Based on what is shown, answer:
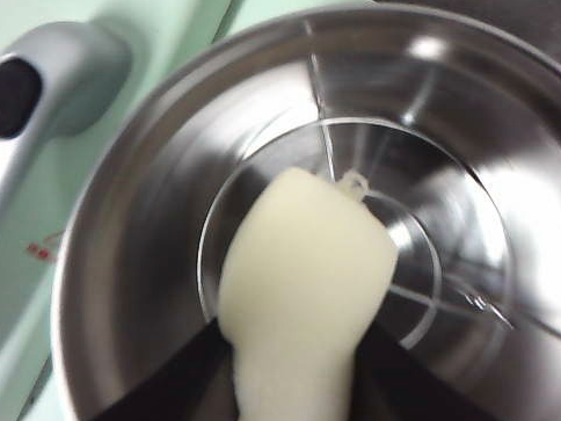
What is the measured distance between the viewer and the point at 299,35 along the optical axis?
132 mm

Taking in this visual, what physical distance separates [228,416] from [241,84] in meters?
0.085

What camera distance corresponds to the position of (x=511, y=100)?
135 mm

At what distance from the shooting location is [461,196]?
169mm

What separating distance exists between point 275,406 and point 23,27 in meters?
0.155

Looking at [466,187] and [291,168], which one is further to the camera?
[466,187]

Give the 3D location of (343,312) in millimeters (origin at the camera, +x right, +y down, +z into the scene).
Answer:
(11, 18, 95)

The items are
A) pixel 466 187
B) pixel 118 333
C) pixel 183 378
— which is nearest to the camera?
pixel 183 378

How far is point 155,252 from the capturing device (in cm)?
15.7

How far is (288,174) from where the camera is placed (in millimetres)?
102

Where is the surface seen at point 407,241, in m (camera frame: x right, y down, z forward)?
(0.044, 0.011, 0.180)

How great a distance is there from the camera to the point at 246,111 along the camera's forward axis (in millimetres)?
155

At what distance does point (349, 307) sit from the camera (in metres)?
0.095

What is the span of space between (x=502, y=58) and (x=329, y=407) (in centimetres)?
9.0

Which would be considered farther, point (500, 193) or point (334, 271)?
point (500, 193)

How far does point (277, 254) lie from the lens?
0.317 feet

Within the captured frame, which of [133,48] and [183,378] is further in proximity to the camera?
[133,48]

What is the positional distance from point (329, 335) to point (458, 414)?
26 millimetres

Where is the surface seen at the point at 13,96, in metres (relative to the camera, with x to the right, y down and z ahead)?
(-0.073, -0.031, 0.143)

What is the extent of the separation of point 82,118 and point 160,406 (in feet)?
0.393

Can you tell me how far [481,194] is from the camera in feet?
0.544

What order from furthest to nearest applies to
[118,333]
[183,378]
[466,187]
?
[466,187]
[118,333]
[183,378]

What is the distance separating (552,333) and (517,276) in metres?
0.019
